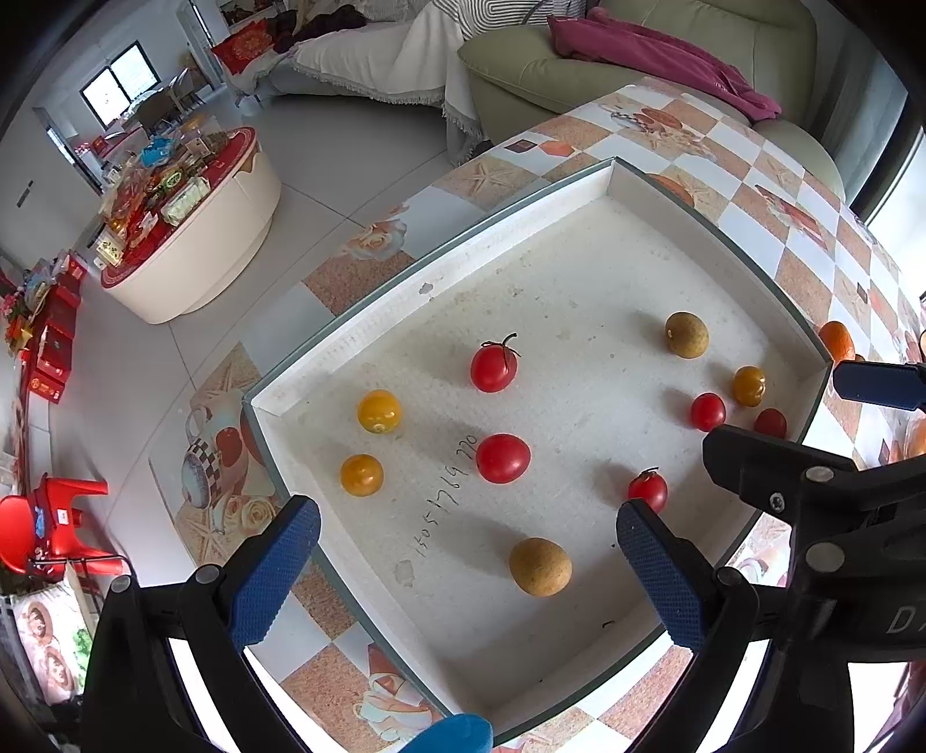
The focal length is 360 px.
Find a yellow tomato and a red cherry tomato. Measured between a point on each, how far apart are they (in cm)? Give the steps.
Yellow tomato: pixel (377, 411), depth ≈ 16.5 cm
Red cherry tomato: pixel (503, 456), depth ≈ 15.1 cm
Gap across the image ≈ 6.1 cm
Depth gap = 16.5 - 15.1 = 1.4 cm
Straight-line distance = √(gap across the image² + depth gap²) = √(6.1² + 1.4²) = 6.3 cm
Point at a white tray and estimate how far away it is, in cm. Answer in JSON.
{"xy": [583, 267], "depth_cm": 20.4}
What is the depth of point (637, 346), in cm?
18.2
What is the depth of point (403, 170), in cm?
109.2
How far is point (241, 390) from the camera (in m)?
0.20
